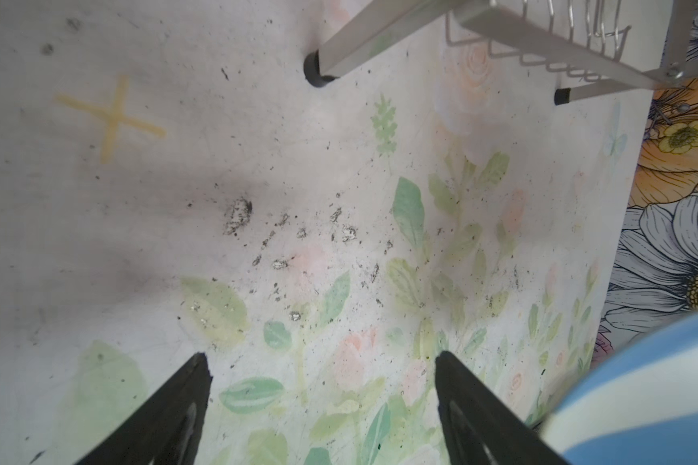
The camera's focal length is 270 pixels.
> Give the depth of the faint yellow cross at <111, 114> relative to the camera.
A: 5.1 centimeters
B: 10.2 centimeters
B
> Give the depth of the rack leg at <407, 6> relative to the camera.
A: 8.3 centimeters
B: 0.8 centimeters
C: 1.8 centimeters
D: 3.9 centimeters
A
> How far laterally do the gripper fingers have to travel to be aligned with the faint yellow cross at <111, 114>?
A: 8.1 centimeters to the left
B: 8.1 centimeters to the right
A
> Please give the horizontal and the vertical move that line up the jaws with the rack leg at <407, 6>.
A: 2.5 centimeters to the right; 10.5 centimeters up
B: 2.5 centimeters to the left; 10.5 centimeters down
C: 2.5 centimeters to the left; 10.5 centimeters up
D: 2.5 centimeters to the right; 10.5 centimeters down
A
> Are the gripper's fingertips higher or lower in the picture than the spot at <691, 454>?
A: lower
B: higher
B
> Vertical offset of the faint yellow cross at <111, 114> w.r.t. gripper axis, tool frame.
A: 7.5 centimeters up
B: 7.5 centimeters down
A
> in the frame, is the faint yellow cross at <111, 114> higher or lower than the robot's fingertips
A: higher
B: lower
A
